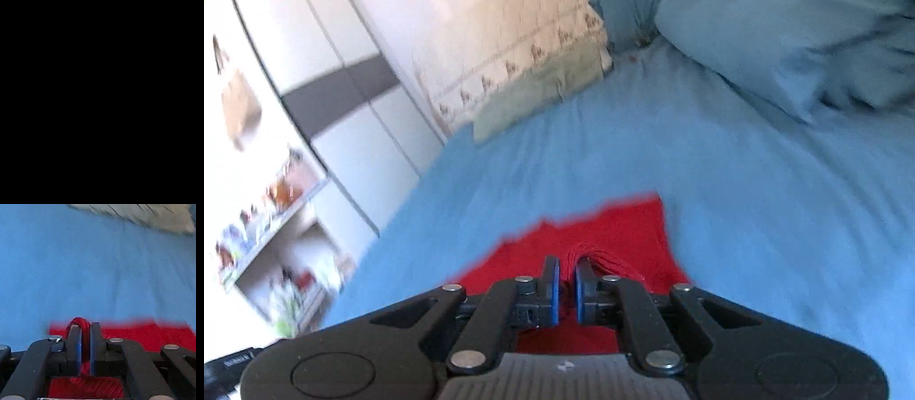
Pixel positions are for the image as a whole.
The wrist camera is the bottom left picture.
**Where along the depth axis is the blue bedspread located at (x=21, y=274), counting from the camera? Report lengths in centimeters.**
Approximately 56.9 centimeters.

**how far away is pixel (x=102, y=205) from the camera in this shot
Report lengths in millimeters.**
1183 millimeters or so.

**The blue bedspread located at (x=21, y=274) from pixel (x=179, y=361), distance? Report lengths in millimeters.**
Approximately 531 millimeters.

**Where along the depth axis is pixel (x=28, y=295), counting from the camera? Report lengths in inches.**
Maybe 20.1 inches.

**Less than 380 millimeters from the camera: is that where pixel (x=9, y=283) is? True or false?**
False.

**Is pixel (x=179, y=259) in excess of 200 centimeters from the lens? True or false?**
False.

